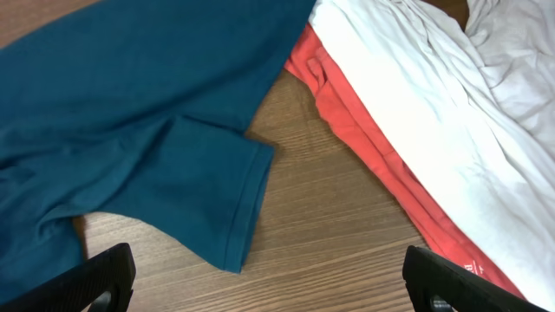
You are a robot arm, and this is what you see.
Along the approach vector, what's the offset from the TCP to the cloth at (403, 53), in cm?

26.2 cm in the pointing direction.

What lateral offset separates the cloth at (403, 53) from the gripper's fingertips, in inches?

It's 5.6 in to the right.

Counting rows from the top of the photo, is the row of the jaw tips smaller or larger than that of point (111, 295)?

The row number is smaller for the jaw tips.

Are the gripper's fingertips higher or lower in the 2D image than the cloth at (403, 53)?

In the 2D image, the gripper's fingertips appear lower than the cloth at (403, 53).

